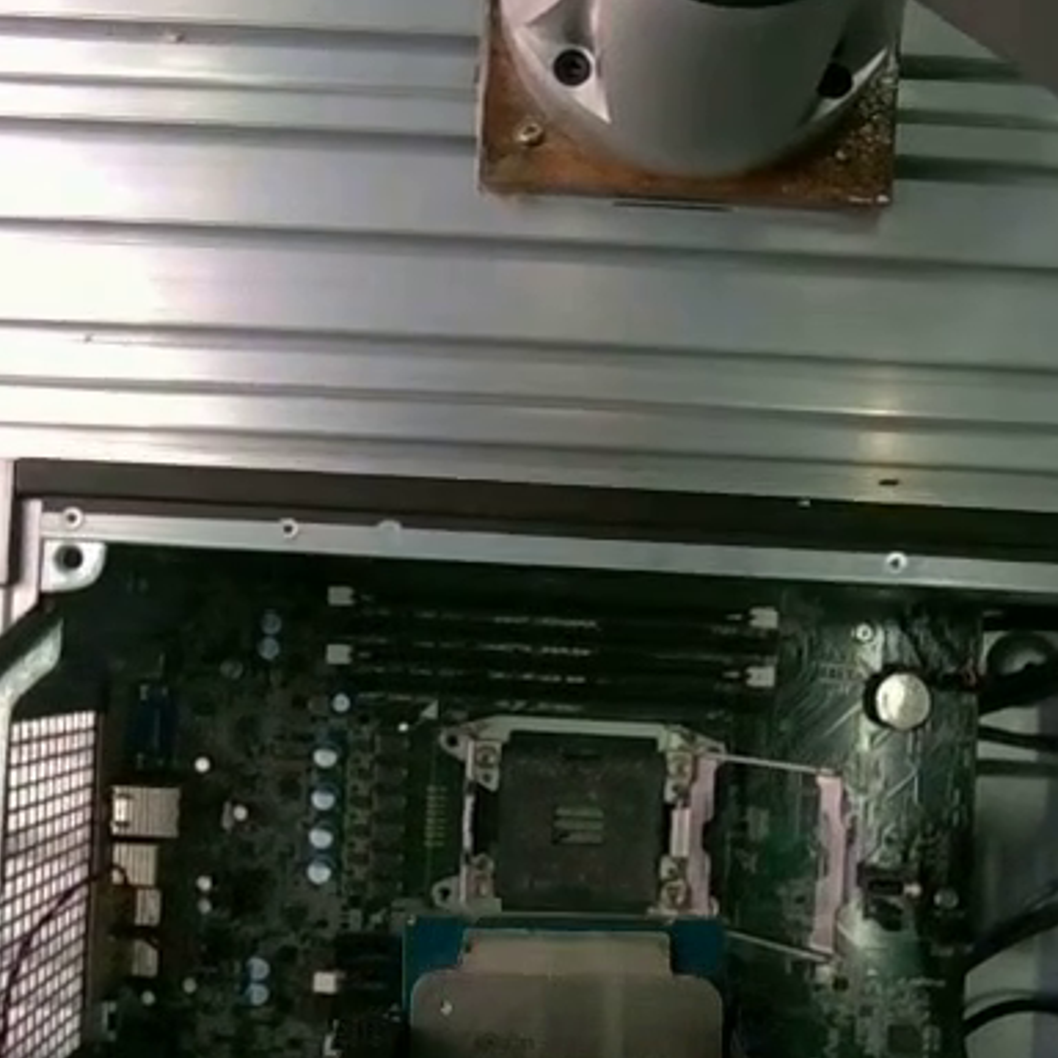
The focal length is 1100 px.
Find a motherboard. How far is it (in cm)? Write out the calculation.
Position in the image: (381, 748)
Opposite edges: (124, 837), (970, 858)
Apparent size = √((970 − 124)² + (858 − 837)²) = 846 px
Physical size ≈ 29.8 cm
Depth = focal length × physical size ÷ apparent size = 1100 × 29.8 ÷ 846 = 38.7 cm
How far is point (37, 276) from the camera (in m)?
0.42
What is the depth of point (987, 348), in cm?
42.2
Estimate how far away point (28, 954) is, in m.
0.30
